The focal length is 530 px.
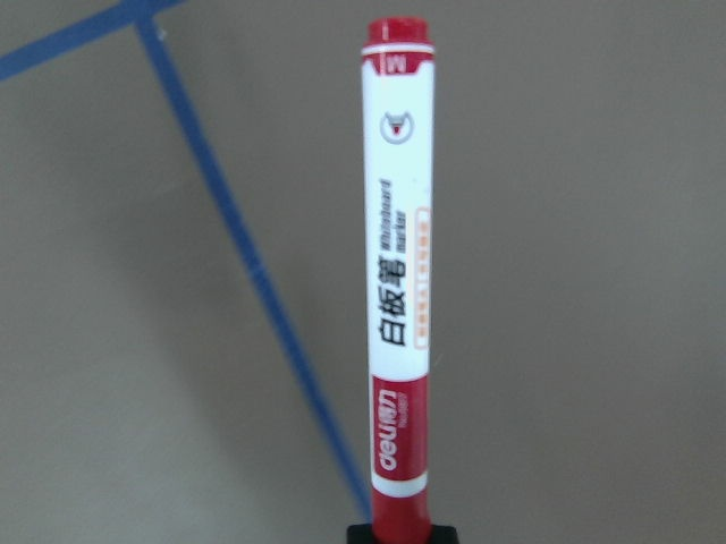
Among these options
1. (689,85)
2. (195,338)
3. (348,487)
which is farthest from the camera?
(348,487)

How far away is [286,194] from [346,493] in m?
0.176

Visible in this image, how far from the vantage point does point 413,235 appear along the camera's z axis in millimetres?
110

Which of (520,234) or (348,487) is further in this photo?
(348,487)

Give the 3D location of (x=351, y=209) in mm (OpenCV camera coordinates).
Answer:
(-6, -32, 256)

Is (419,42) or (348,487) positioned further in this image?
(348,487)

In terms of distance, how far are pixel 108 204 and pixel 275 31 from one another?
116 millimetres

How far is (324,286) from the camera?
268mm

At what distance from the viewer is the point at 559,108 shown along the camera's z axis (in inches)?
9.40

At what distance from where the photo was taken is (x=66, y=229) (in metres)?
0.263

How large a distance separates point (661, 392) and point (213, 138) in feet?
0.868

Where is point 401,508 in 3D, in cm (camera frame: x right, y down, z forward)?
(0.9, 5.7, 12.8)

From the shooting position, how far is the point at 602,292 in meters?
0.265

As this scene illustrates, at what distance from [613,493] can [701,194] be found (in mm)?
172

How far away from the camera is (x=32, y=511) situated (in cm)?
31.6

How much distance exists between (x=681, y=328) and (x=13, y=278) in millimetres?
345

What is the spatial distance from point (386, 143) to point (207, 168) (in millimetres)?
170

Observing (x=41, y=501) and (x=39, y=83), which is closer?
(x=39, y=83)

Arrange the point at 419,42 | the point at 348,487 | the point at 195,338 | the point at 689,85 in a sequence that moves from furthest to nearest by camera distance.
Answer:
1. the point at 348,487
2. the point at 195,338
3. the point at 689,85
4. the point at 419,42

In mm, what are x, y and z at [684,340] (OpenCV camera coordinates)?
(166, 34, 271)

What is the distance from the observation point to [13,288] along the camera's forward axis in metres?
0.273

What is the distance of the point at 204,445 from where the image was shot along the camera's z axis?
0.299 metres

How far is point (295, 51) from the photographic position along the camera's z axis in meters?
0.236
